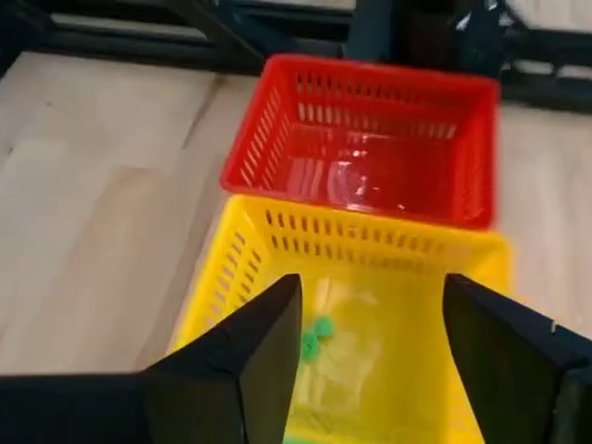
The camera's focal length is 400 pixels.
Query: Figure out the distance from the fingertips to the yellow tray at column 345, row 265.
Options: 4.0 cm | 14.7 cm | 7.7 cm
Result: 14.7 cm
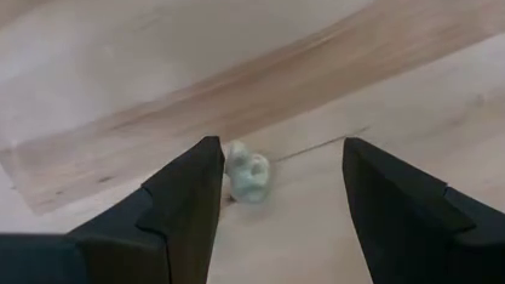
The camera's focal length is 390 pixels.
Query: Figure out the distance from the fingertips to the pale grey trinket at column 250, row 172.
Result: 1.2 cm
